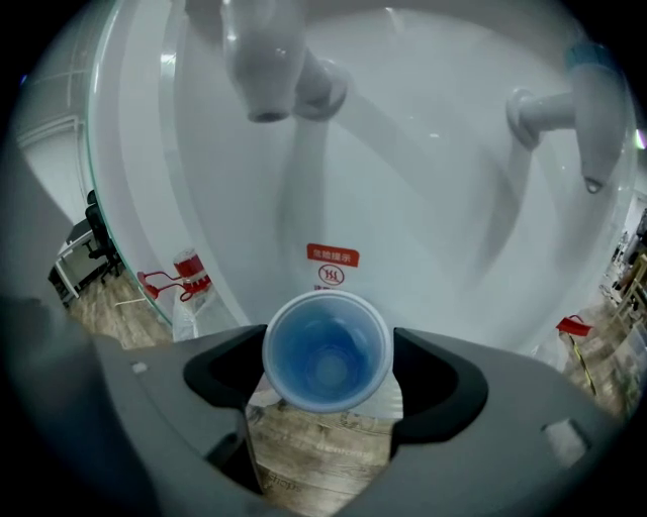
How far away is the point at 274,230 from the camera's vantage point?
97 mm

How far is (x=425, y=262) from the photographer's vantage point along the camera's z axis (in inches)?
3.03

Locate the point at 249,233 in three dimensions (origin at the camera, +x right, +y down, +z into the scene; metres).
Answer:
(-0.052, -0.016, 0.098)

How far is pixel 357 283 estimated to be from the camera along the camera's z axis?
0.099 meters

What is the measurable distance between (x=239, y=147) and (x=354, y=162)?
0.066m

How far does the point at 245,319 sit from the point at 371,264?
0.428ft

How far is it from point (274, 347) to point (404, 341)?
71mm

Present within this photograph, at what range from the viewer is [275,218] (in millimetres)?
93

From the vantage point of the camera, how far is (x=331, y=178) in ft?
0.233

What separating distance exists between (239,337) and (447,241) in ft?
0.377

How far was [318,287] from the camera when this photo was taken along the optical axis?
0.112m

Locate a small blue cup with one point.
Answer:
[327,351]

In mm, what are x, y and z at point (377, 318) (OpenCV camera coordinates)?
(30, 35, 80)

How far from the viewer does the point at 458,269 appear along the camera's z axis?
0.235 feet

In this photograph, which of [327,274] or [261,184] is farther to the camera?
[327,274]

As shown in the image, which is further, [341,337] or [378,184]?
[341,337]

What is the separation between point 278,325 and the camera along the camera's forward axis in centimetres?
8.2

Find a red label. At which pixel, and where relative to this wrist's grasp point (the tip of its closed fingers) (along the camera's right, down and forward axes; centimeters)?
(333, 254), offset (1.2, -5.4, -1.3)

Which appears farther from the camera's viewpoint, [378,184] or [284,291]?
[284,291]
